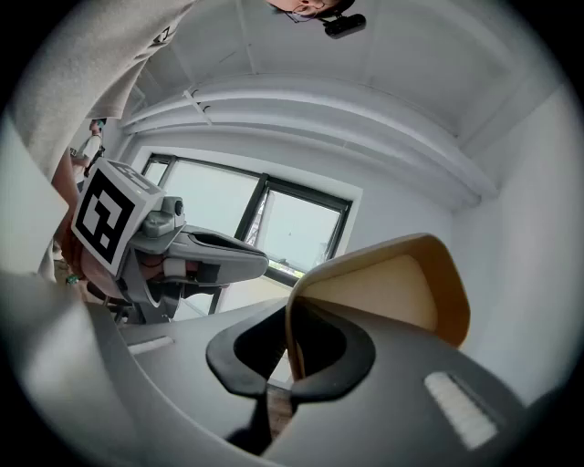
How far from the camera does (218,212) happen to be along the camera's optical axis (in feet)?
4.510

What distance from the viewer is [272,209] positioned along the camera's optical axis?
142.7 centimetres

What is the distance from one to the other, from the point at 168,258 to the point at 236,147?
1.300 metres

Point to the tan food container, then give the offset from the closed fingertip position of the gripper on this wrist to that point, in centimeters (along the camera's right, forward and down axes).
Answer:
[383,293], offset (10.2, 1.6, 1.1)

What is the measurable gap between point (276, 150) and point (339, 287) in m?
1.158

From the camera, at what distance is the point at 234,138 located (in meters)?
1.070

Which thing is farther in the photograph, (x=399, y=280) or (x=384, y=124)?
(x=384, y=124)

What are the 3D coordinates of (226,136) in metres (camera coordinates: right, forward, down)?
(-0.624, 1.083, -0.910)

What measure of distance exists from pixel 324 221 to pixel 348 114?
920 mm

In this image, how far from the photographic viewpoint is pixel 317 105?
2.026ft

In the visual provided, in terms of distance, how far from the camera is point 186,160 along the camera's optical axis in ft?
4.792

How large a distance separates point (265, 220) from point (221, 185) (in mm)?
638

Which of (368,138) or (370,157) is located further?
(370,157)

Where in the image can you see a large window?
[273, 228]

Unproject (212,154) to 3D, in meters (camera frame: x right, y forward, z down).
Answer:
(-0.812, 1.174, -0.785)

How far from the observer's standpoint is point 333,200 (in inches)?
46.55

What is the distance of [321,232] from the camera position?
4.468 ft

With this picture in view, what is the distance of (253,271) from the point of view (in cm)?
14.7

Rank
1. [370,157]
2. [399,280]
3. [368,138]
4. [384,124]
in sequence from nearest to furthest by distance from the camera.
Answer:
[399,280] → [384,124] → [368,138] → [370,157]
